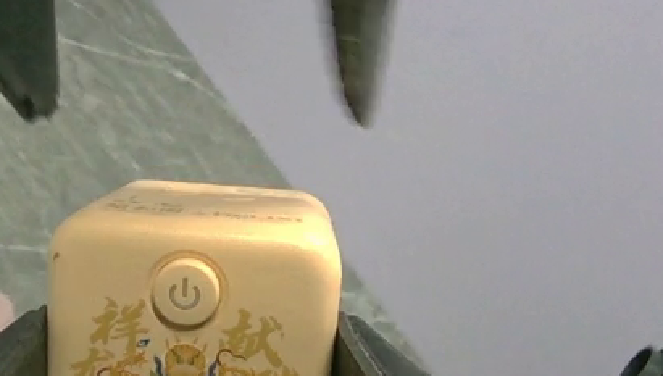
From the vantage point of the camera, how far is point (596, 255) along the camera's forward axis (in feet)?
1.97

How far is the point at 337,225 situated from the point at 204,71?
21.3 centimetres

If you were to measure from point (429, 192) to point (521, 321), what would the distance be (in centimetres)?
13.8

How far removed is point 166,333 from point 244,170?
21.42 inches

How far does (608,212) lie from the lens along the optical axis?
23.33 inches

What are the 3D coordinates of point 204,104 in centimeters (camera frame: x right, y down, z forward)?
(-12.8, -8.3, 69.2)

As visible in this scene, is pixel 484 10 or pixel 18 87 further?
pixel 484 10

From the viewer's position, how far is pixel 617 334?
603 millimetres

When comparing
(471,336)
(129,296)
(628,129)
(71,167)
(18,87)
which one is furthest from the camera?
(471,336)

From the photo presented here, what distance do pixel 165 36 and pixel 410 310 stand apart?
37.2 centimetres

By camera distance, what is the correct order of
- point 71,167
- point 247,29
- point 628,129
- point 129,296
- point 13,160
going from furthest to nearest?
point 247,29, point 628,129, point 71,167, point 13,160, point 129,296

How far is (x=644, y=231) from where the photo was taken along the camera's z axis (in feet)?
1.91

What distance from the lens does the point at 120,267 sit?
0.415 feet

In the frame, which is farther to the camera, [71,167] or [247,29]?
[247,29]

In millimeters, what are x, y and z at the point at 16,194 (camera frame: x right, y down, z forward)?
(-212, 4, 447)

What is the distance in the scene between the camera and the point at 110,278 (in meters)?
0.13

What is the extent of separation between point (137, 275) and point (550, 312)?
55.1 cm

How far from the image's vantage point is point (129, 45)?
2.169ft

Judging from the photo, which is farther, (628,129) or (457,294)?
(457,294)

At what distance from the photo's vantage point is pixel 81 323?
0.13 metres

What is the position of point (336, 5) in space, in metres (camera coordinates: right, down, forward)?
(0.000, -0.034, 0.134)

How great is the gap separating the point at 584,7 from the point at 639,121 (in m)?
0.10

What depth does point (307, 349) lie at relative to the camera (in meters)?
0.13
